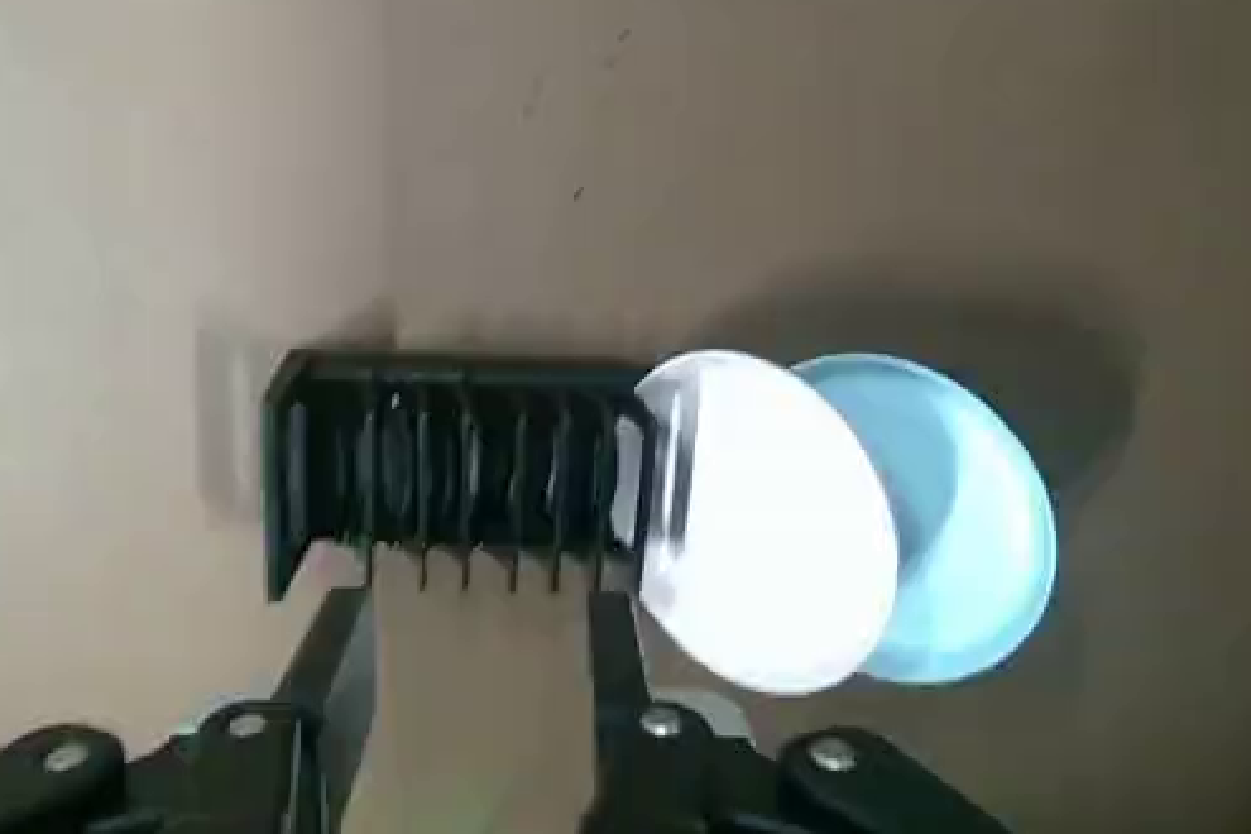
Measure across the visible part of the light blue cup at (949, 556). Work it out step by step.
Physical size: about 17.1 cm
Edge pixels: (904, 359), (976, 674)
Apparent size = sqrt((976 - 904)^2 + (674 - 359)^2) = 323 px
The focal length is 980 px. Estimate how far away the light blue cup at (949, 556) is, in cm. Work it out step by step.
Depth = focal length * physical size / apparent size = 980 * 17.1 / 323 = 51.9 cm
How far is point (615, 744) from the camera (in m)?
0.106
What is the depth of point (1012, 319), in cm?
58.8
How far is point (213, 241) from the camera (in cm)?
55.7
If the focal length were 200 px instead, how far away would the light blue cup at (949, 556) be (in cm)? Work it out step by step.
Depth = focal length * physical size / apparent size = 200 * 17.1 / 323 = 10.6 cm
